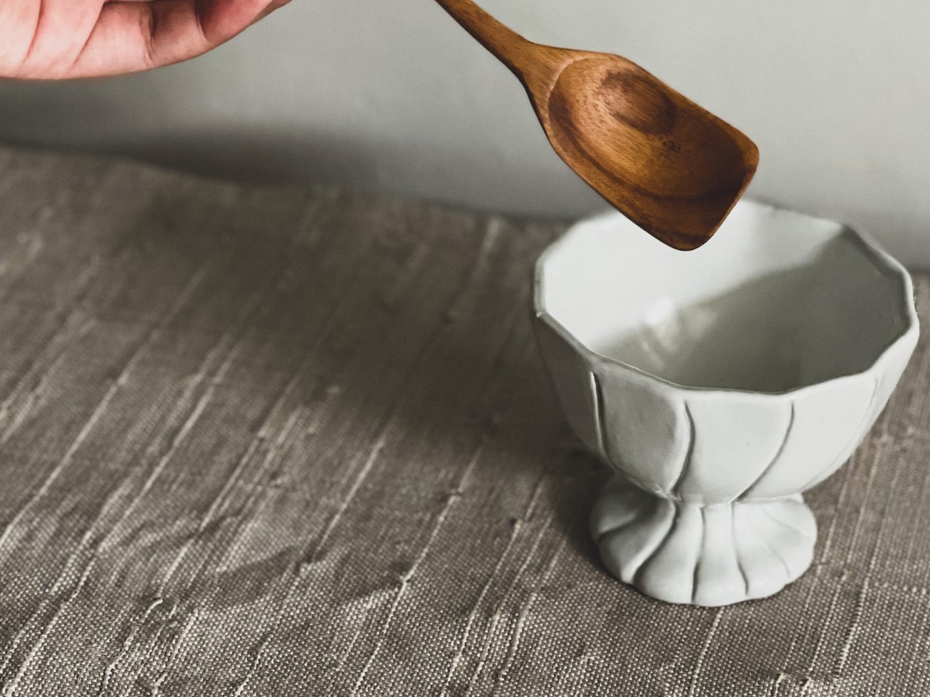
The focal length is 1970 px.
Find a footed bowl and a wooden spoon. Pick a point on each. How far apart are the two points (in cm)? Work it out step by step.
Footed bowl: at (719, 385), depth ~ 58.7 cm
Wooden spoon: at (596, 109), depth ~ 55.2 cm
Difference in the image plane ~ 9.0 cm
Depth difference = 58.7 - 55.2 = 3.5 cm
Straight-line distance = sqrt(difference in the image plane**2 + depth difference**2) = sqrt(9.0**2 + 3.5**2) = 9.7 cm
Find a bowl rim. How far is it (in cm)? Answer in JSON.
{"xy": [736, 394], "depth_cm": 50.2}
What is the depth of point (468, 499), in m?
0.580
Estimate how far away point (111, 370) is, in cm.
63.0
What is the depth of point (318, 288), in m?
0.673
